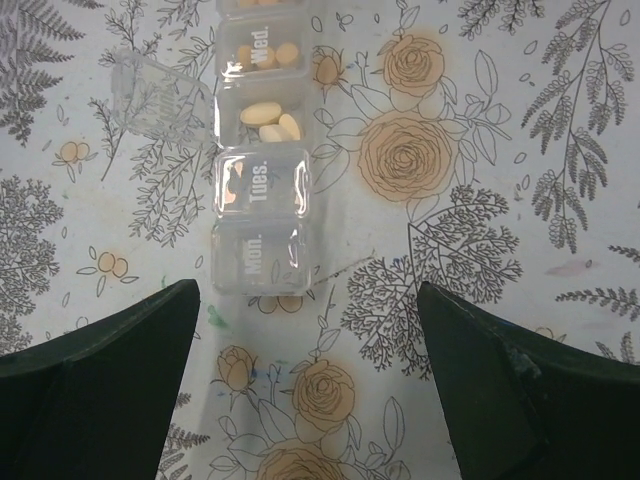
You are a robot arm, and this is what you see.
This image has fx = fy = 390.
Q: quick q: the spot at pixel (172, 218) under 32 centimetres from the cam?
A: yes
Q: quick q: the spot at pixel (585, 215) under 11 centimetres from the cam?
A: no
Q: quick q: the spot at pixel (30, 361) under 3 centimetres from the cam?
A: no
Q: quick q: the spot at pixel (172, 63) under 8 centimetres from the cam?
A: no
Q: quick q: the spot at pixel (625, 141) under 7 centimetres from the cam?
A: no
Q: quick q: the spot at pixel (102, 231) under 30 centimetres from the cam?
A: yes
